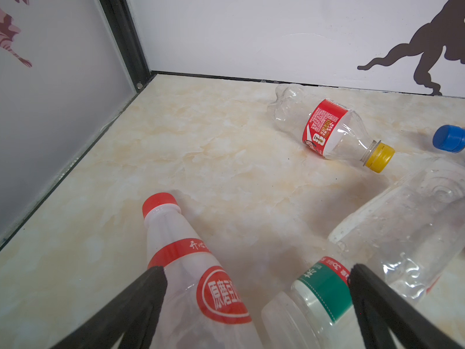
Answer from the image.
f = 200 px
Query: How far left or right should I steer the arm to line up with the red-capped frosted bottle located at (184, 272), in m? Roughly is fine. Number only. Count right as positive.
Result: -0.04
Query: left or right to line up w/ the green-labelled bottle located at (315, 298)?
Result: right
